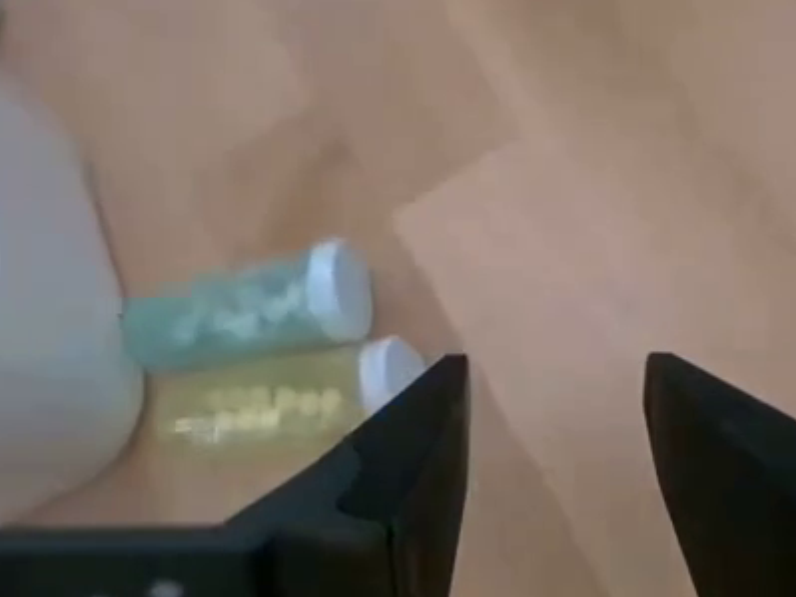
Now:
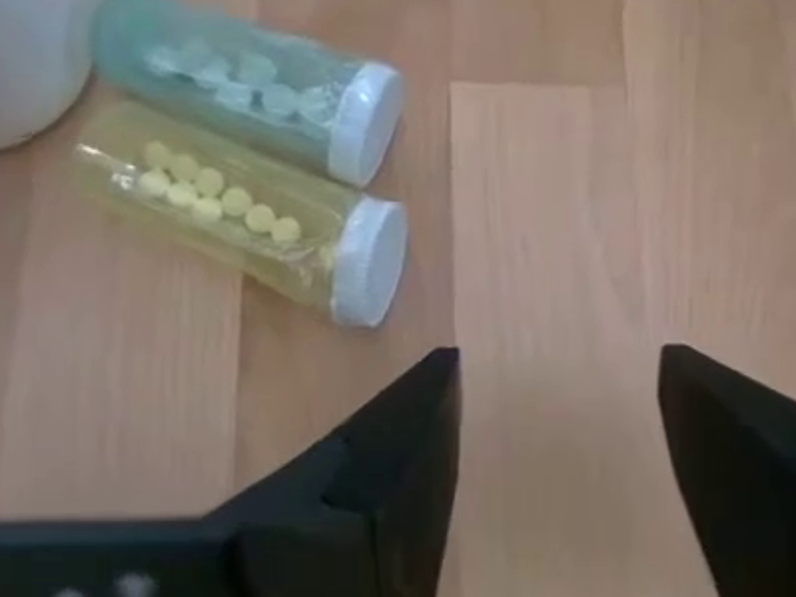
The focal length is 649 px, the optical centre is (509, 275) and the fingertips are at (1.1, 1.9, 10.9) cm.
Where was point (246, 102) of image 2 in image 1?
[255, 326]
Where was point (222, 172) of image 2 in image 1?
[265, 385]
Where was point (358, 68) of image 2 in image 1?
[309, 256]
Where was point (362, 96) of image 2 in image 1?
[321, 274]
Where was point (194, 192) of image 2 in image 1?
[254, 412]
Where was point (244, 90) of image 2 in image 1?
[249, 318]
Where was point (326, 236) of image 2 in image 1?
[353, 391]
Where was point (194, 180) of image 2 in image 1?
[249, 403]
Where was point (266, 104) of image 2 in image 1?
[268, 318]
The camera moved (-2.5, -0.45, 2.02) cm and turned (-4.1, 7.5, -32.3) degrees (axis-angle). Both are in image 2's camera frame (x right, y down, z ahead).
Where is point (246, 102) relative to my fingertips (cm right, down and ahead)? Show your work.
In image 1: (255, 326)
Lens distortion: small
Corrected for the turn = (255, 326) rotated by (4.1, -7.5, 32.3) degrees = (180, 106)
Parallax in x = 180 - 246 = -66 px
Pixels from centre = 180 - 509 = -329 px
Depth = (focal length * move right - pixels from centre * move ahead) / parallax = (649 * (-2.5) - (-329) * 2.02) / (-66) = (-1622.5 - (-664.58)) / (-66) = -957.92 / (-66) = 14.5 cm
Right of the camera = (x - centre x) * depth / focal length = (246 - 509) * 14.5 / 649 = -5.9 cm
Down from the camera = (y - centre y) * depth / focal length = (102 - 275) * 14.5 / 649 = -3.9 cm
From the fingertips = (right, down, depth) - fingertips = (-5.9, -3.9, 14.5) - (1.1, 1.9, 10.9) = (-7.0, -5.8, 3.6) cm
Is that point where the fingertips would close? no
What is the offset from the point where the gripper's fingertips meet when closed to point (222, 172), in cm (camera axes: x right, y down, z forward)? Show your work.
In image 1: (265, 385)
Lens distortion: small
Corrected for the turn = (265, 385) rotated by (4.1, -7.5, 32.3) degrees = (157, 165)
Parallax in x = 157 - 222 = -65 px
Pixels from centre = 157 - 509 = -352 px
Depth = (focal length * move right - pixels from centre * move ahead) / parallax = (649 * (-2.5) - (-352) * 2.02) / (-65) = (-1622.5 - (-711.04)) / (-65) = -911.46 / (-65) = 14.0 cm
Right of the camera = (x - centre x) * depth / focal length = (222 - 509) * 14.0 / 649 = -6.2 cm
Down from the camera = (y - centre y) * depth / focal length = (172 - 275) * 14.0 / 649 = -2.2 cm
From the fingertips = (right, down, depth) - fingertips = (-6.2, -2.2, 14.0) - (1.1, 1.9, 10.9) = (-7.3, -4.1, 3.1) cm
Is that point where the fingertips would close? no
